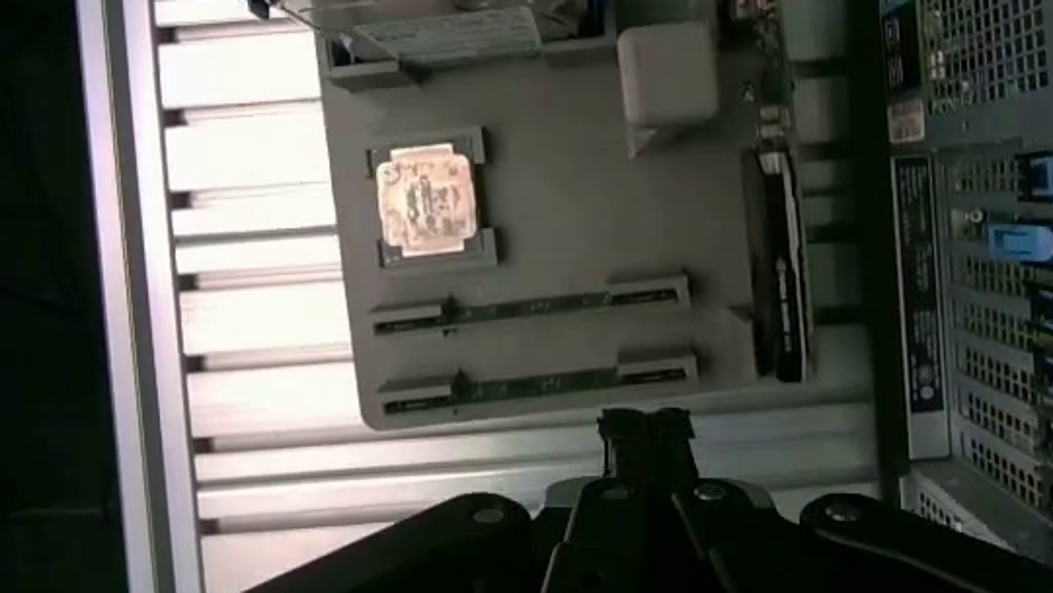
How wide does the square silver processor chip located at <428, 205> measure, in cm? The square silver processor chip located at <428, 205>: about 4.4 cm.
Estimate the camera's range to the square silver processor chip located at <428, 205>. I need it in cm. Around 34.5 cm.
